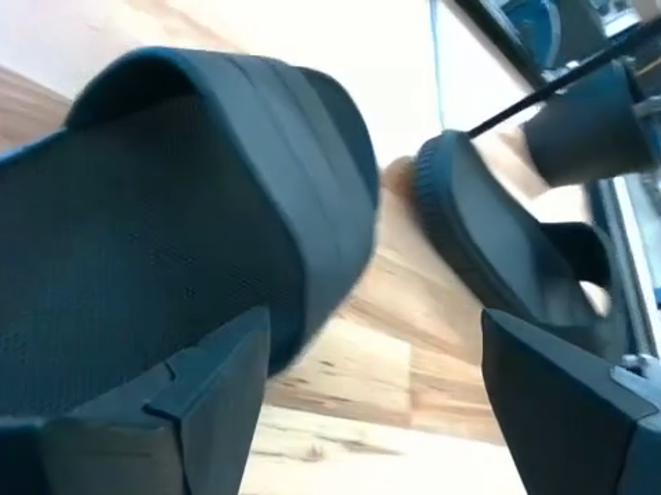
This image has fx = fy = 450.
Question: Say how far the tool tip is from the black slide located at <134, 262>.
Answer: 8.9 cm

